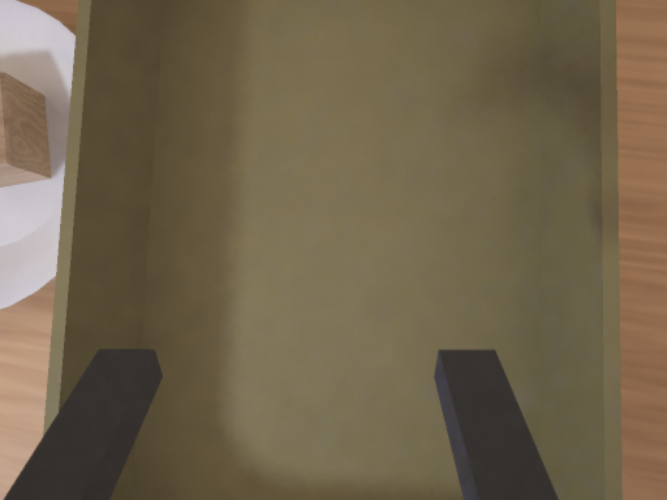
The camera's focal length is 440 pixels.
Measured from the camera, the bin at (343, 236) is 210 mm away.
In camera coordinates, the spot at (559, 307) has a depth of 179 mm.
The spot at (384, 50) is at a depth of 215 mm.
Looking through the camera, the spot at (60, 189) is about 224 mm away.
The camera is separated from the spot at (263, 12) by 222 mm.
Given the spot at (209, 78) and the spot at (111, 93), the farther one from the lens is the spot at (209, 78).
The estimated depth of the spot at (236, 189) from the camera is 216 mm.
